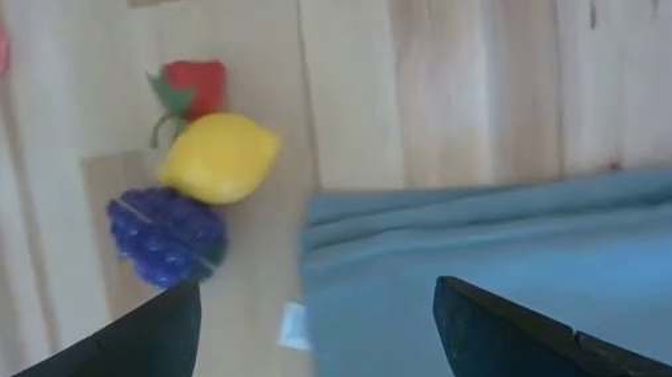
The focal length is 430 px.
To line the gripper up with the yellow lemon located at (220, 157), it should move 3.7 centimetres to the left and 1.2 centimetres up.
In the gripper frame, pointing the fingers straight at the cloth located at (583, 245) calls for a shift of 13.3 centimetres to the right and 2.7 centimetres down.
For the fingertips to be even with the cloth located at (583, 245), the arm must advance 8.8 centimetres.
